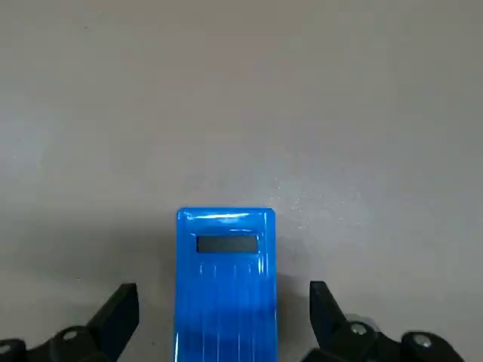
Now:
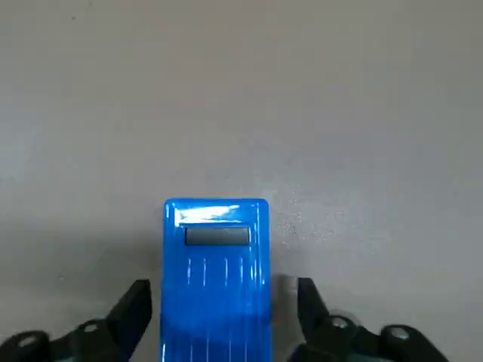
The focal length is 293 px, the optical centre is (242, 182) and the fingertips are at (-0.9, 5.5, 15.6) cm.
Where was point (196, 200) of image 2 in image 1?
[207, 209]
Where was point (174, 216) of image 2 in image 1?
[186, 224]
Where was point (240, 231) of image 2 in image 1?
[248, 239]
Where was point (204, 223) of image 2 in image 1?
[214, 231]
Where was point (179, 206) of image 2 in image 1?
[191, 215]
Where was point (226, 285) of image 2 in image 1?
[235, 288]
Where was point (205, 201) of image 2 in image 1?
[215, 210]
